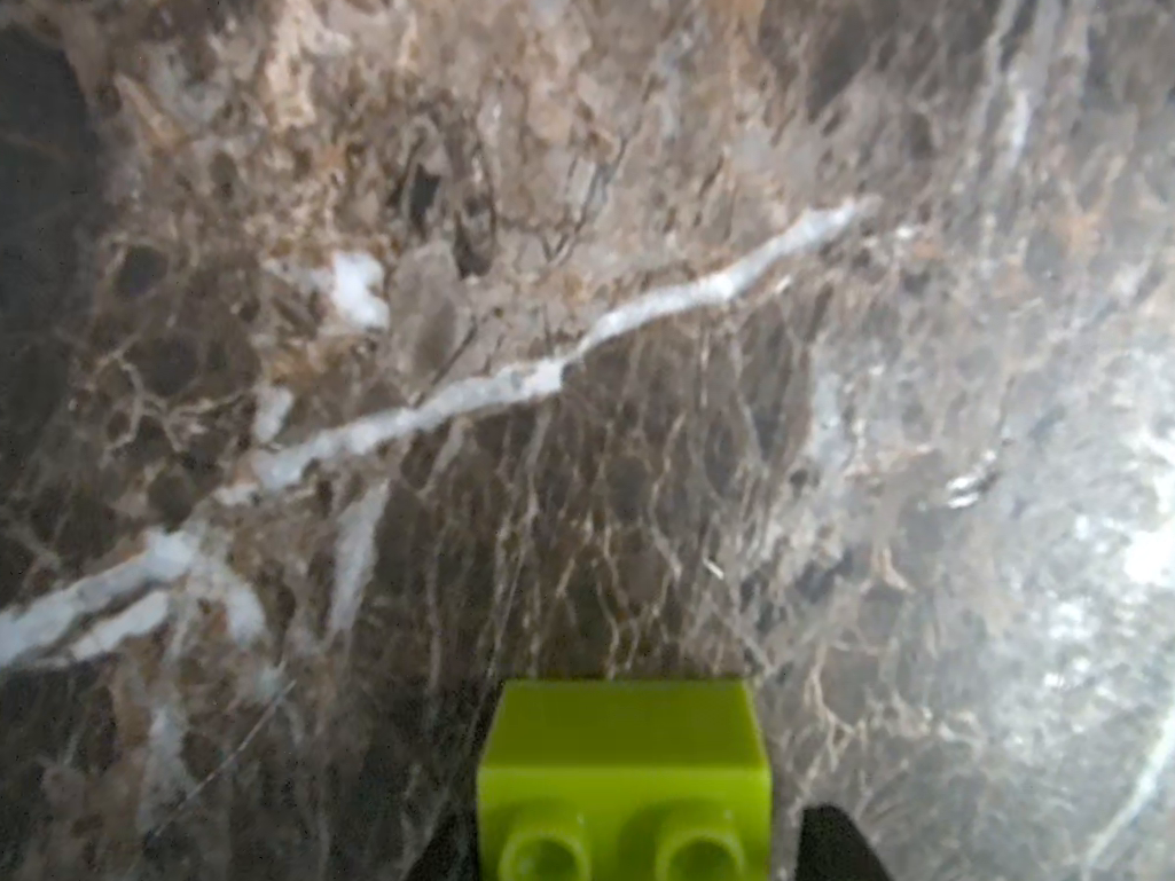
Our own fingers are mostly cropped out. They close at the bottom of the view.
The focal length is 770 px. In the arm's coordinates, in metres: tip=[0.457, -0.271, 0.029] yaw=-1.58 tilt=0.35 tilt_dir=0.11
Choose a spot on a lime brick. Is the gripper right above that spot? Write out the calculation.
Lime brick: pixel (625, 789)
Where the gripper would land: (634, 841)
Error right in the image: about 0.000 m
Error up in the image: about 0.015 m
Image right, in the arm's axes = (cos(yaw), sin(yaw)) = (cos(-1.58), sin(-1.58)) = (-0.009, -1.000)
Image up, in the arm's axes = (-sin(yaw), cos(yaw)) = (1.000, -0.009)
Move = error right * image right + error up * image up = 0.000 * (-0.009, -1.000) + 0.015 * (1.000, -0.009) = (0.015, 0.000) m
New position = tip + move = (0.457, -0.271) + (0.015, 0.000) = (0.472, -0.271) m
Distance to move = sqrt(0.015^2 + 0.000^2) = 0.015 m
Lined up (within 0.02 m)? 0.015 < 0.02, so yes
